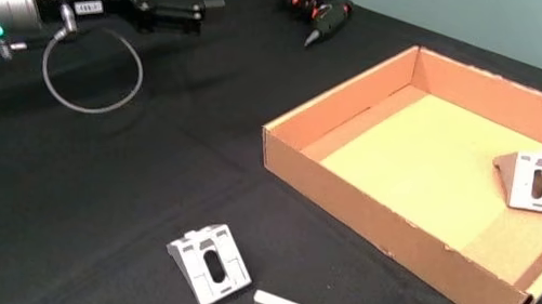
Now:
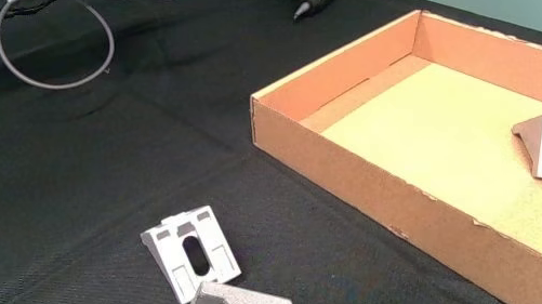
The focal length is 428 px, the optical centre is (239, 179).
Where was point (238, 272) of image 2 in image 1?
[249, 281]
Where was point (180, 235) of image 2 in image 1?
[201, 249]
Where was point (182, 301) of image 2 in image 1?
[202, 303]
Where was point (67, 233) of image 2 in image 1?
[104, 241]
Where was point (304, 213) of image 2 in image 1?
[306, 231]
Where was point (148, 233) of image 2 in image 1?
[174, 245]
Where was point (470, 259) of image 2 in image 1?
[442, 277]
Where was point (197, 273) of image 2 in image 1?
[214, 280]
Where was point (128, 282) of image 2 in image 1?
[156, 286]
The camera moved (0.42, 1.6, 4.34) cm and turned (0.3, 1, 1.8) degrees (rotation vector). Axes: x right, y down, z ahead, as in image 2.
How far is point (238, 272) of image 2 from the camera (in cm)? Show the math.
Match in image 1: (249, 281)
Lens distortion: small
With the camera's turn undone = (249, 281) rotated by (-0.3, -1, -1.8) degrees = (245, 283)
Disparity in y = 283 - 272 = 11 px
Pixels from centre = 283 - 179 = 104 px
Depth = (focal length * move down - pixels from centre * move ahead) / disparity = (428 * 1.6 - 104 * 4.34) / 11 = (684.8 - 451.36) / 11 = 233.44 / 11 = 21.2 cm
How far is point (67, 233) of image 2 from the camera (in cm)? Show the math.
Match in image 1: (104, 241)
Lens distortion: small
With the camera's turn undone = (104, 241) rotated by (-0.3, -1, -1.8) degrees = (98, 248)
Disparity in x = 98 - 67 = 31 px
Pixels from centre = 98 - 239 = -141 px
Depth = (focal length * move right - pixels from centre * move ahead) / disparity = (428 * 0.42 - (-141) * 4.34) / 31 = (179.76 - (-611.94)) / 31 = 791.7 / 31 = 25.5 cm
